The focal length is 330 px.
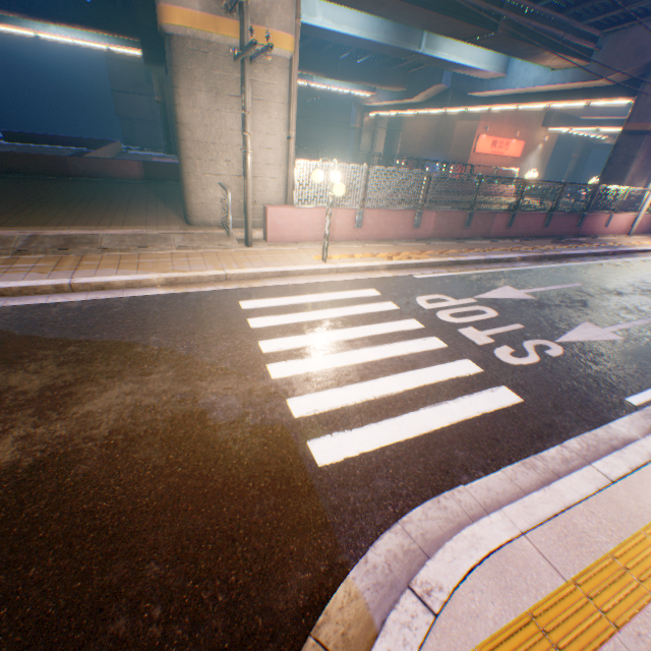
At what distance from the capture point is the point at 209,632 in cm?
218

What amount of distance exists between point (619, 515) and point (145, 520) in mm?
4218

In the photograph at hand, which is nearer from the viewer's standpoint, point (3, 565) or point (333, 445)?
point (3, 565)

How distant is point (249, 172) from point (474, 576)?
337 inches

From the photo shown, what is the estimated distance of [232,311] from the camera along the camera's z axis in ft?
20.1

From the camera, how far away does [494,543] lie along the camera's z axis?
104 inches

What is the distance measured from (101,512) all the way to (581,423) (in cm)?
554

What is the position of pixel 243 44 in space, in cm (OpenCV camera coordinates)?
(-173, -594, 688)

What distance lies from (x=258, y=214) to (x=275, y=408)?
800 cm

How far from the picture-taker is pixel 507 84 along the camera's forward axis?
2192cm

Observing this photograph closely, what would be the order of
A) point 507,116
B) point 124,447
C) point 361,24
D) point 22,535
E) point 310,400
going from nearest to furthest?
point 22,535 → point 124,447 → point 310,400 → point 361,24 → point 507,116

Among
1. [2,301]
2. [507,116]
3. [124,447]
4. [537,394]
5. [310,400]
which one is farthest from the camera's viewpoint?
[507,116]

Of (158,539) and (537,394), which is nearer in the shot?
(158,539)

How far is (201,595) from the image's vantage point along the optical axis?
234 centimetres

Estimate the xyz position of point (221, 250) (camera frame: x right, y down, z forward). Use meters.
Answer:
(-2.75, -1.97, 8.59)

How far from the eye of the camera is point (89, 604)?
2242mm

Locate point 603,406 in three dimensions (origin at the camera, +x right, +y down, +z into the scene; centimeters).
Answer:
(401, 117, 469)

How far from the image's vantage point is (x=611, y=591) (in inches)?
95.3

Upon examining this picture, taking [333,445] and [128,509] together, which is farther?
[333,445]

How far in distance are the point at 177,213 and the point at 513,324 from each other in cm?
1069

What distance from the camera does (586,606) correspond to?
2.32m

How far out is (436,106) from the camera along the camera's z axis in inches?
1157

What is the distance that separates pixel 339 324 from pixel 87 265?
17.9 ft
